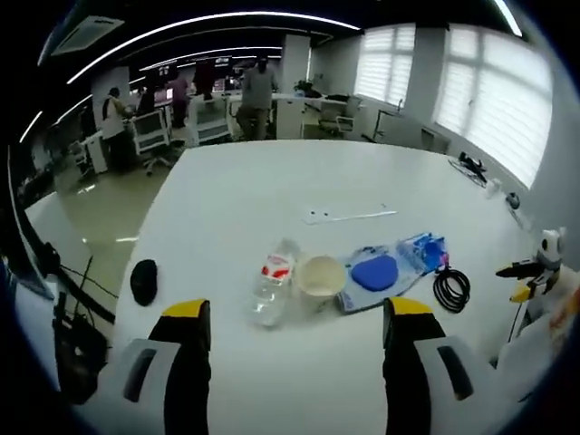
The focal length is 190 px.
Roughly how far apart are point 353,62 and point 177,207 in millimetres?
5108

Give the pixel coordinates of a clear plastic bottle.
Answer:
[274,281]

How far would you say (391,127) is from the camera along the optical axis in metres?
1.450

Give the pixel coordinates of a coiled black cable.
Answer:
[451,289]

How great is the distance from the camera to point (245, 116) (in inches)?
96.72

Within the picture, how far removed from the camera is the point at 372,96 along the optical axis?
3.236 meters

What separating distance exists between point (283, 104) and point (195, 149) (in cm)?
237.4

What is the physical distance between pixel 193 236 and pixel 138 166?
10.413 ft

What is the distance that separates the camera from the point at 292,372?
21.6 centimetres

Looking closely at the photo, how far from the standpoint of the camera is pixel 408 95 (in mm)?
2311

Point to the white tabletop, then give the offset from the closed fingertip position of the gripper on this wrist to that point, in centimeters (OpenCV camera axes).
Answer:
(273,195), offset (-6.4, -11.0, 41.9)

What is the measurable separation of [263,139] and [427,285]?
9.416 feet

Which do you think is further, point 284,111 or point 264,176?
point 284,111

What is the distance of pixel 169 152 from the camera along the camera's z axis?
2335 mm

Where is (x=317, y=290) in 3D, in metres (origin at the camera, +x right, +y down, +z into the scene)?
(0.036, 0.126, 0.307)

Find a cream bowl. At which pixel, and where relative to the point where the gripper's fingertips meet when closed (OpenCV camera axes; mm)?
[319,275], offset (39, 43, 170)

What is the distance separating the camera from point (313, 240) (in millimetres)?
424

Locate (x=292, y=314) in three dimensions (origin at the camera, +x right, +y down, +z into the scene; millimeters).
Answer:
(-7, 165, 293)

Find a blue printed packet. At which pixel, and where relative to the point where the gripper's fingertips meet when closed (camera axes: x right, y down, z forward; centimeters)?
[423, 251], offset (31.0, 3.5, 26.1)

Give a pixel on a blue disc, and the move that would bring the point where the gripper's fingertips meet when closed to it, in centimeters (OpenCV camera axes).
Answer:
(374, 274), offset (15.8, 6.5, 22.2)

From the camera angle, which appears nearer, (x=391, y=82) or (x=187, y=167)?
(x=187, y=167)

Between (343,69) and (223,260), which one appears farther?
(343,69)

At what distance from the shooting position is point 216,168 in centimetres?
66.0
